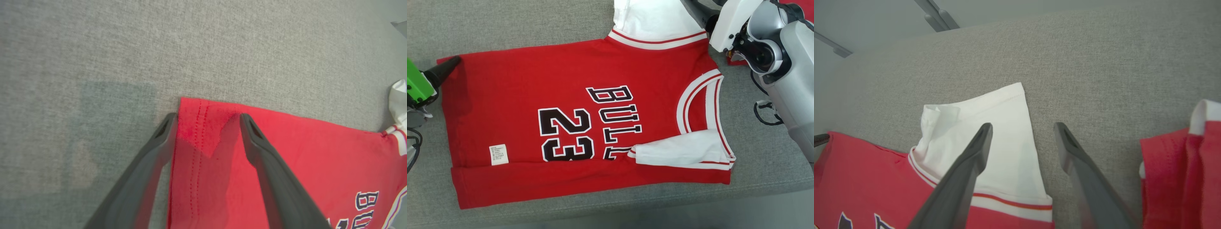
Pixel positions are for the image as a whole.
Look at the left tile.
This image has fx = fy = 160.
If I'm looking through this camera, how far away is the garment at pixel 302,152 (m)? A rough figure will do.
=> 0.15m
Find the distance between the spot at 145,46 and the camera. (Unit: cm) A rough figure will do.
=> 9cm
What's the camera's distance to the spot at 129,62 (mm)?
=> 88mm
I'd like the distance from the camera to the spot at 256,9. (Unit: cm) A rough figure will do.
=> 12cm
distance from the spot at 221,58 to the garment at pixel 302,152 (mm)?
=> 117mm
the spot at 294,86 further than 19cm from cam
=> no
